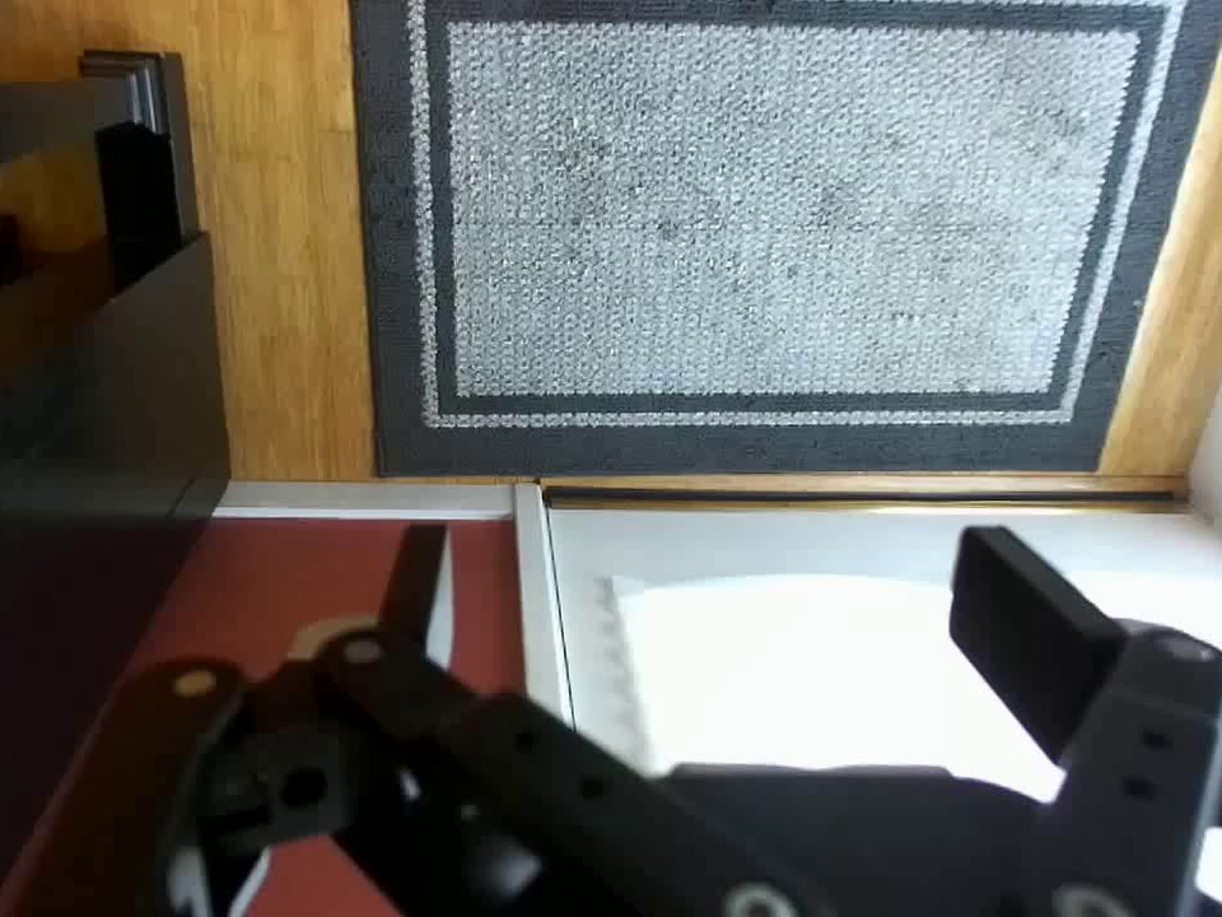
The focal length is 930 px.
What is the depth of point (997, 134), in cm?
118.8
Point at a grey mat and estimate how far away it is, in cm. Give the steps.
Pixel: (763, 217)
Edges: (365, 238), (1164, 238)
Apparent span = 1164 − 365 = 799 px
Real span ≈ 107.6 cm
Depth = focal length × real span / apparent span = 930 × 107.6 / 799 = 125.2 cm
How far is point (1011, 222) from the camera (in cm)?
124.2
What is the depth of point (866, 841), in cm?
8.7
